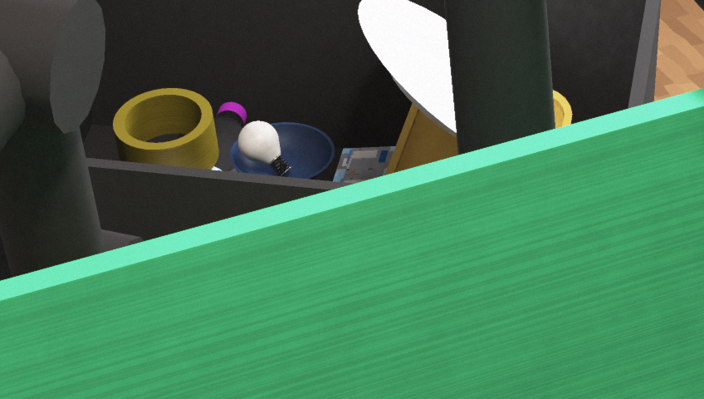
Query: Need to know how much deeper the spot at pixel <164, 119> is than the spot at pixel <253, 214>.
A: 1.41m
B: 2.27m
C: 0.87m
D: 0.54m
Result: C: 0.87m
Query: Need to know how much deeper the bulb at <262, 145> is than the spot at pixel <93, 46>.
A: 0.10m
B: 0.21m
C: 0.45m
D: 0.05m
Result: C: 0.45m
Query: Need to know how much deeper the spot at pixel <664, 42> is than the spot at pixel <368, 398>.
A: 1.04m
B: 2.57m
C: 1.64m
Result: B: 2.57m
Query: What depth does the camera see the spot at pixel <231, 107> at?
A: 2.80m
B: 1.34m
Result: A: 2.80m
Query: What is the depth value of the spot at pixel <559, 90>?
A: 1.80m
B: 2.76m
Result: B: 2.76m
